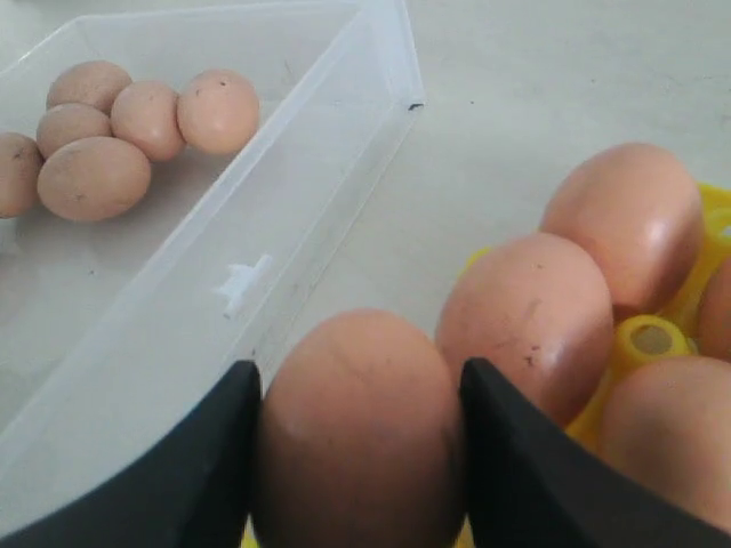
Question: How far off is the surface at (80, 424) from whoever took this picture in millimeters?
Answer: 182 mm

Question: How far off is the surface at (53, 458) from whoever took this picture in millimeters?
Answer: 177 mm

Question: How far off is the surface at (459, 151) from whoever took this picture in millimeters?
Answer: 295 mm

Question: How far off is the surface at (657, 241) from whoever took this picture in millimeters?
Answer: 151 mm

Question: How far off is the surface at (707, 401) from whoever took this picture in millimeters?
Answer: 109 mm

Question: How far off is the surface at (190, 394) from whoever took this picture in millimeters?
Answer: 224 mm

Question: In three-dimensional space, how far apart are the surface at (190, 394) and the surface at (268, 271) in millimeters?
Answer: 59 mm

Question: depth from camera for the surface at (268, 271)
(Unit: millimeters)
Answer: 243 mm

